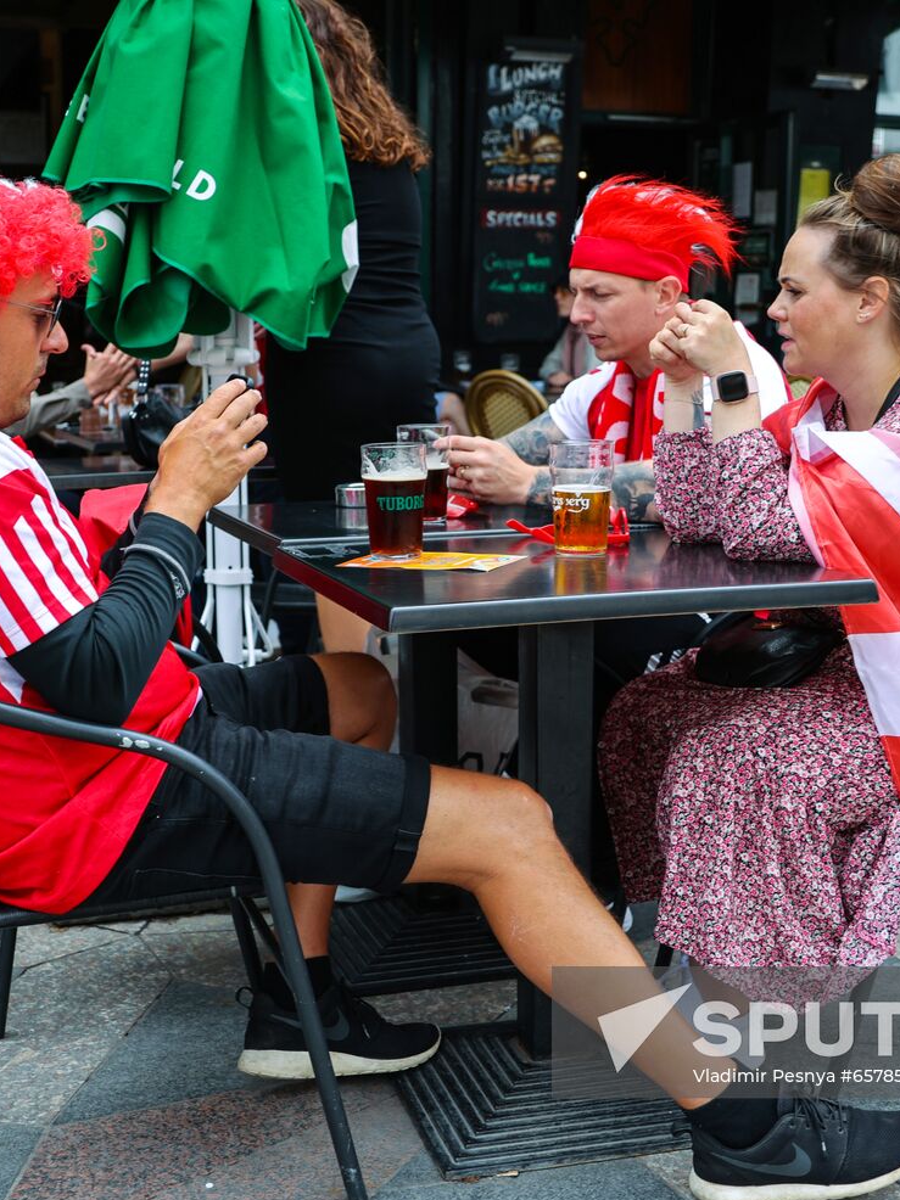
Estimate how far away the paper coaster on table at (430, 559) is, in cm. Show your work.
Opposite edges: (348, 559), (515, 562)
Actual span: about 24.1 cm
Apparent span = sqrt((515 - 348)^2 + (562 - 559)^2) = 167 px
Focal length: about 1530 px
Distance = focal length * actual span / apparent span = 1530 * 24.1 / 167 = 220.8 cm
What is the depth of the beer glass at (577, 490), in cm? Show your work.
Opposite edges: (581, 441), (581, 555)
Actual span: about 16.9 cm
Apparent span = 555 - 441 = 114 px
Distance = focal length * actual span / apparent span = 1530 * 16.9 / 114 = 226.8 cm
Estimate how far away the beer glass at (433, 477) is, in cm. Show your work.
Opposite edges: (428, 424), (427, 520)
Actual span: about 16.2 cm
Apparent span = sqrt((428 - 427)^2 + (520 - 424)^2) = 96 px
Distance = focal length * actual span / apparent span = 1530 * 16.2 / 96 = 258.2 cm
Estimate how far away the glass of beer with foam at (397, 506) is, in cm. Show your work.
Opposite edges: (393, 442), (393, 556)
Actual span: about 16.5 cm
Apparent span = 556 - 442 = 114 px
Distance = focal length * actual span / apparent span = 1530 * 16.5 / 114 = 221.4 cm
